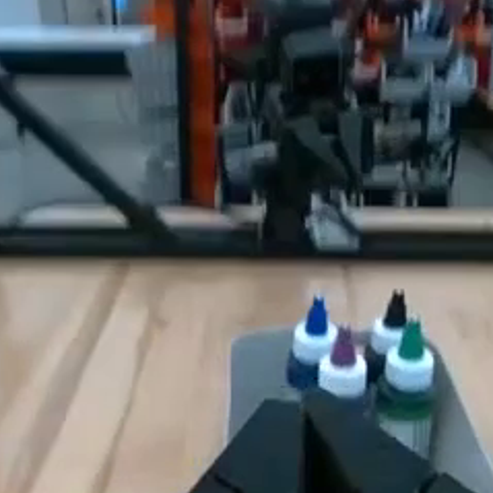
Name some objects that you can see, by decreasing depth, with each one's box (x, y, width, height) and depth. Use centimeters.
- black-capped paint bottle: [365, 291, 43, 93], 41.9 cm
- blue-capped paint bottle: [287, 297, 51, 93], 41.2 cm
- green-capped paint bottle: [375, 320, 60, 138], 38.7 cm

